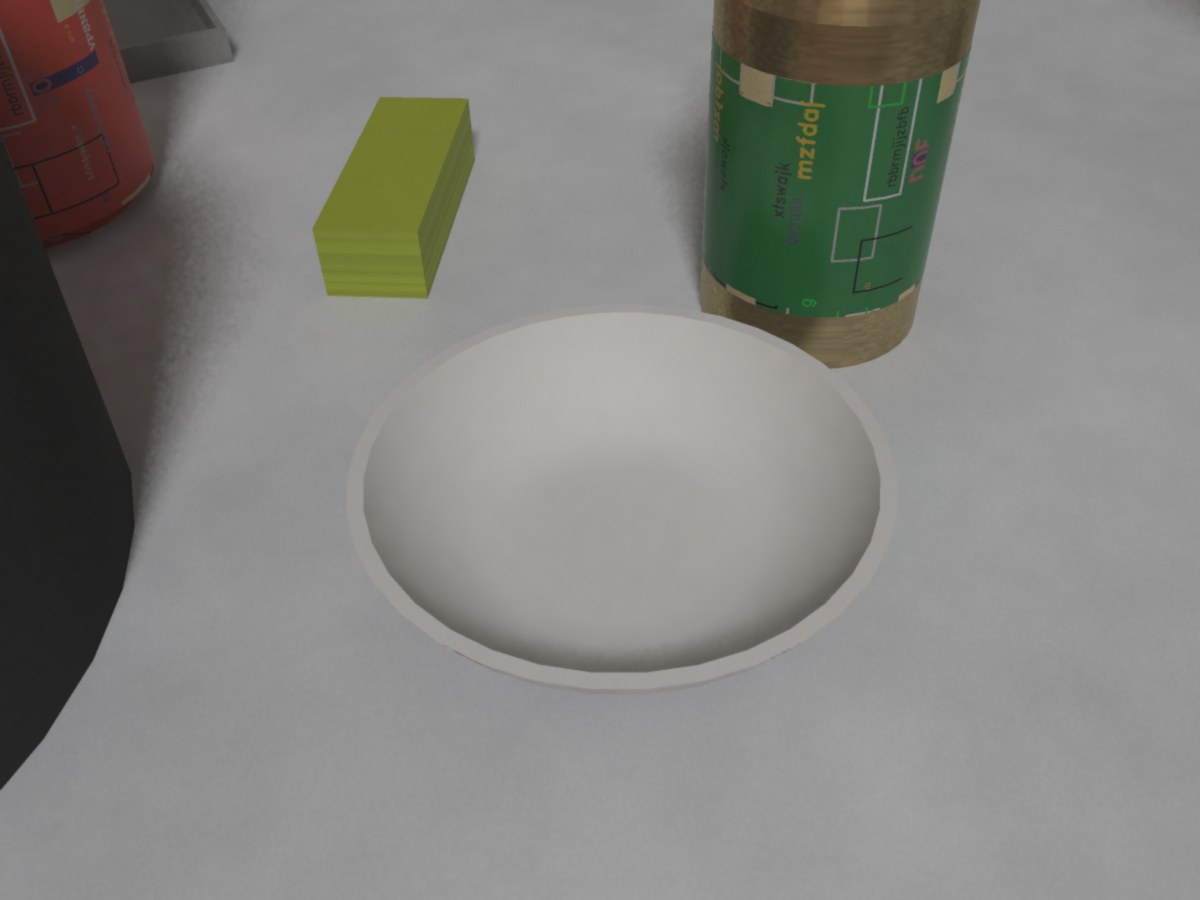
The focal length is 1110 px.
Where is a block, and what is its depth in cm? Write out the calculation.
Pixel: (396, 199)
Edge pixels: (339, 177), (455, 216)
Apparent size = √((455 − 339)² + (216 − 177)²) = 122 px
Physical size ≈ 3.3 cm
Depth = focal length × physical size ÷ apparent size = 1110 × 3.3 ÷ 122 = 30.0 cm
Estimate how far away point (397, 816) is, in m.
0.179
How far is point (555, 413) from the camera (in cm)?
23.8
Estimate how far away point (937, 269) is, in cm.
29.1
